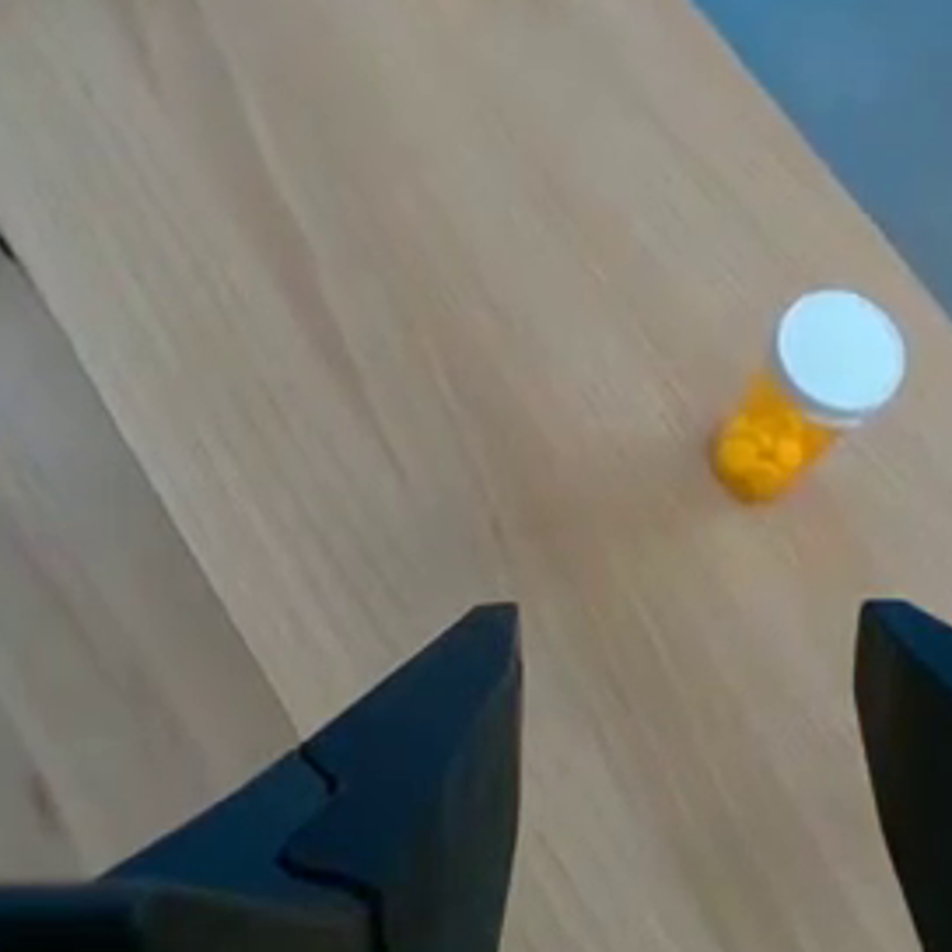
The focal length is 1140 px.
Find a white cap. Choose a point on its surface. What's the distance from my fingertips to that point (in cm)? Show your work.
Where the fingertips would meet: at (710, 645), depth ~ 10.9 cm
White cap: at (838, 344), depth ~ 22.4 cm
Ahead = object depth - fingertip depth = 22.4 - 10.9 = 11.5 cm
Right of the fingertips ~ 3.6 cm
Down from the fingertips ~ -4.0 cm
Total distance = sqrt(ahead**2 + right**2 + down**2) = sqrt(11.5**2 + 3.6**2 + (-4.0)**2) = 12.7 cm
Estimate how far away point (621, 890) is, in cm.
24.0
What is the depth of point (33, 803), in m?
0.36
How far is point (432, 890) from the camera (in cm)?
6.9
